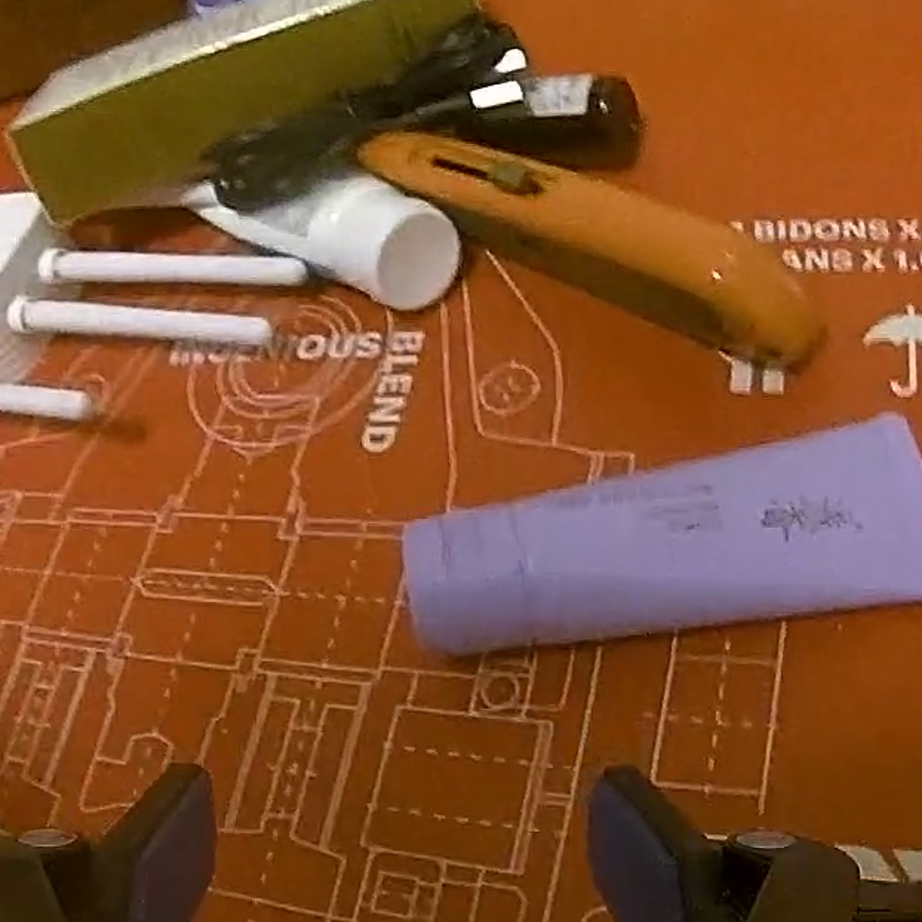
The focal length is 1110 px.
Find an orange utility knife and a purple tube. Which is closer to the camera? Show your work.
Orange utility knife: pixel (596, 242), depth ≈ 24.2 cm
Purple tube: pixel (688, 535), depth ≈ 21.0 cm
Depths: 21.0 < 24.2
Answer: purple tube
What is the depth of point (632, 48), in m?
0.32
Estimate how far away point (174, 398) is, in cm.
30.7
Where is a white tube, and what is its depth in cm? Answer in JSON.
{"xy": [377, 242], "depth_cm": 27.0}
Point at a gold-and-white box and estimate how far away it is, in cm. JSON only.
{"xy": [229, 85], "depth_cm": 29.8}
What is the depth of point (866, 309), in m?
0.24
